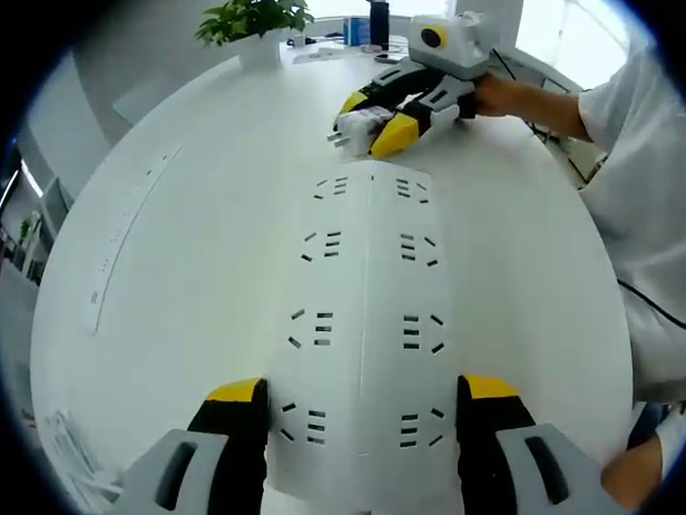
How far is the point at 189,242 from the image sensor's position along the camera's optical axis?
0.573 feet

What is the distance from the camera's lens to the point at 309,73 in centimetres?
40.3

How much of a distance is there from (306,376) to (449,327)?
0.234 ft

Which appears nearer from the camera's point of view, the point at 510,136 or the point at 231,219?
the point at 231,219

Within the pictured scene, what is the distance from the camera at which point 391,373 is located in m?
0.088

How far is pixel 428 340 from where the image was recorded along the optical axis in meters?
0.100

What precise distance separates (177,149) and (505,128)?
19.78 inches

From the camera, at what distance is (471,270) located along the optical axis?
0.473 feet

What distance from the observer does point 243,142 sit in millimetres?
249

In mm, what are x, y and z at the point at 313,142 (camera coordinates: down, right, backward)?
(-123, -33, -230)

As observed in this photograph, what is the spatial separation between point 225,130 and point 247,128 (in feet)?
0.142

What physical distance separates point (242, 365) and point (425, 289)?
0.115 metres

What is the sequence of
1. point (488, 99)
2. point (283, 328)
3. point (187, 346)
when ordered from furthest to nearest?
point (488, 99)
point (187, 346)
point (283, 328)

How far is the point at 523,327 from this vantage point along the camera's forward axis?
120 millimetres

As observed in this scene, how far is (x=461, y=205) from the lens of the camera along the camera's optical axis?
0.173m

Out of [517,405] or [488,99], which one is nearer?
[517,405]

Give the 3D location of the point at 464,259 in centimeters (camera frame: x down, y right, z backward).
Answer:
(0.0, 8.4, -14.9)

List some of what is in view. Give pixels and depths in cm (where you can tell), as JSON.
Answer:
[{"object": "potted plant", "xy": [256, 20]}, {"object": "round white table", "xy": [189, 215], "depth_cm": 19.2}, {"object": "dark bottle", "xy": [378, 19]}, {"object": "long white power strip", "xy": [365, 316], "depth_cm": 10.4}]
